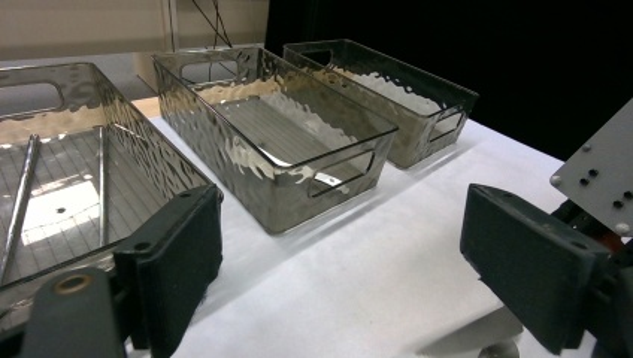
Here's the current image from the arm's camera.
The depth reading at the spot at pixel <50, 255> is 24 centimetres.
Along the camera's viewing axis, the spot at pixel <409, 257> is 30 centimetres out.
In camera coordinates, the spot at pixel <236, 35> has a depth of 153 centimetres.
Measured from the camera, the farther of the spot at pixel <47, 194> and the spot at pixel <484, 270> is the spot at pixel <47, 194>.
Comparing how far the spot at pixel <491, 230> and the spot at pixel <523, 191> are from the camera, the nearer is the spot at pixel <491, 230>.
